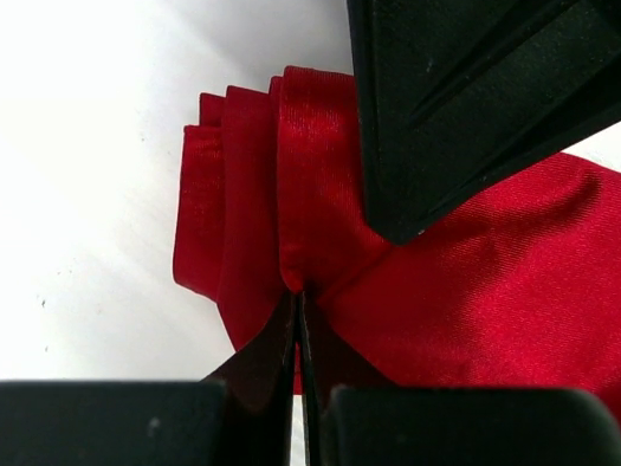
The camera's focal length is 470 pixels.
Need depth of pixel (304,299) from the camera. [cm] Format: JSON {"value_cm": 14.0}
Need depth of pixel (588,72) from the camera. [cm] Format: JSON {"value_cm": 8.5}
Need depth of pixel (499,226) from the camera. [cm] Format: JSON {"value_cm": 14.1}
